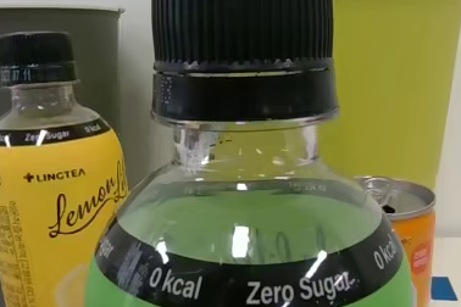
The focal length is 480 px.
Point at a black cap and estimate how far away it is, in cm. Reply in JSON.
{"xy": [20, 56], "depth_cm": 19.6}
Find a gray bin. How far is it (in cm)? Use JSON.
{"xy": [95, 40], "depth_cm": 34.2}
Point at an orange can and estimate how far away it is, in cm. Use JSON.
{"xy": [412, 213], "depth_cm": 18.5}
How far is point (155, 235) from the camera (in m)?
0.085
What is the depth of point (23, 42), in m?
0.195
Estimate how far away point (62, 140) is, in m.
0.201
